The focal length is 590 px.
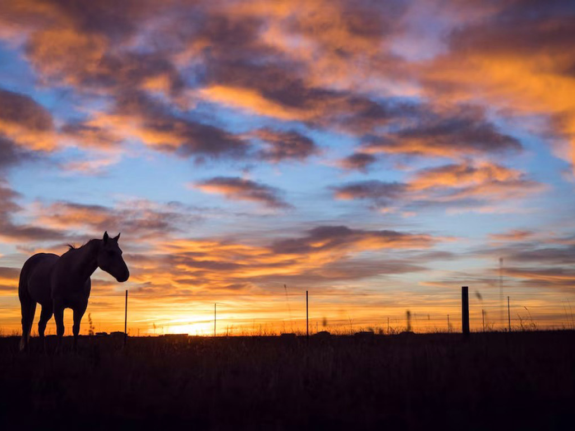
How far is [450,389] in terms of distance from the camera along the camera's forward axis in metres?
8.18

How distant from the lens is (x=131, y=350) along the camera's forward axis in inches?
579

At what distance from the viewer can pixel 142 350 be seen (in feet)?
48.5

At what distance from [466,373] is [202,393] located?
13.4ft

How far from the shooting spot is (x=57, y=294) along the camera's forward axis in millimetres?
14975

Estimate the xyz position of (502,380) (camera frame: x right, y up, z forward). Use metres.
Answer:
(3.13, -2.41, 8.64)

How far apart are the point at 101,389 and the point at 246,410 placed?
236 centimetres

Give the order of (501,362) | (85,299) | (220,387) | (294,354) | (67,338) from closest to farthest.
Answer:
(220,387), (501,362), (294,354), (85,299), (67,338)

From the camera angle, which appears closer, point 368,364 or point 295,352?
point 368,364

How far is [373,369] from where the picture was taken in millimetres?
9870

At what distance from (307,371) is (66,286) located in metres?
8.16

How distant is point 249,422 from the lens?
21.4 feet

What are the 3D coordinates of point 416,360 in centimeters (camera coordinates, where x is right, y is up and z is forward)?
(225, -253, 1026)

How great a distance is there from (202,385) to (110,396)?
4.38 ft

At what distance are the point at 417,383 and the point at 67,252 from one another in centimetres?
1057

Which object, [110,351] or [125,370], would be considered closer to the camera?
[125,370]

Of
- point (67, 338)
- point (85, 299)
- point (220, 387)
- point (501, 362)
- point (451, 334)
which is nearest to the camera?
point (220, 387)

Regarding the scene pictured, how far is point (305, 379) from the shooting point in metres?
9.12

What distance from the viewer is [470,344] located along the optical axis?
13.4m

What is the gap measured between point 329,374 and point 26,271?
12411mm

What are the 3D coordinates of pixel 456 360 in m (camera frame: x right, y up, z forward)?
(3.00, -2.58, 10.51)

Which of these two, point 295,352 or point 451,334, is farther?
point 451,334

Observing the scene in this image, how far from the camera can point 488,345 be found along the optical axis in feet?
41.1
